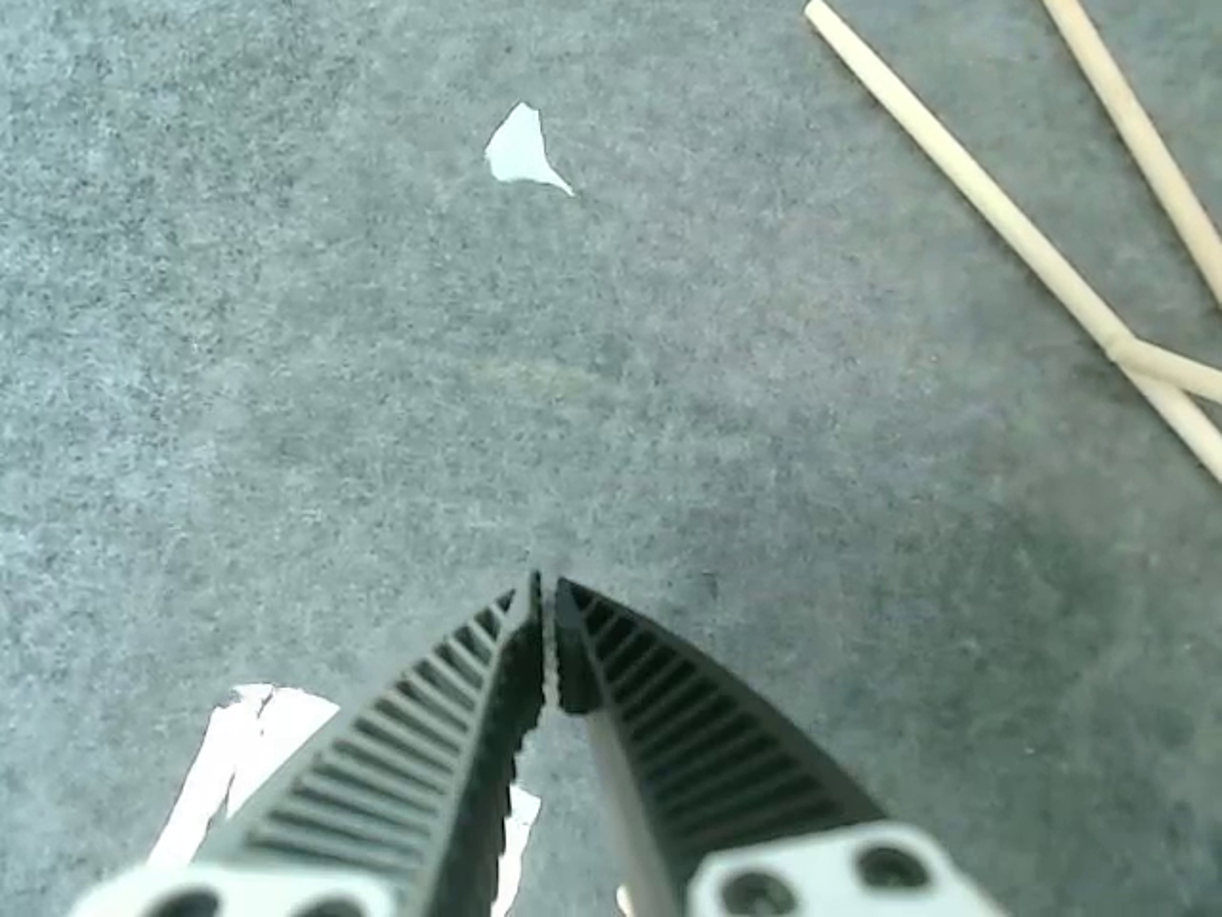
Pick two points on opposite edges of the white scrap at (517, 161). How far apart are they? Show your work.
Physical span ≈ 1.3 cm
Edge pixels: (494, 172), (544, 150)
Span in pixels = √((544 − 494)² + (172 − 150)²) = 55 px
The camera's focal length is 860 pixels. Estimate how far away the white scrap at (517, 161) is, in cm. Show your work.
Distance = focal length × physical span / span in pixels = 860 × 1.3 / 55 = 20.3 cm
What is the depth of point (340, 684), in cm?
18.2
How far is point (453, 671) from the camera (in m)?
0.11
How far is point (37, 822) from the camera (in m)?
0.18
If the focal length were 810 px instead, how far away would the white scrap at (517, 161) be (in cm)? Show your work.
Distance = focal length × physical span / span in pixels = 810 × 1.3 / 55 = 19.1 cm
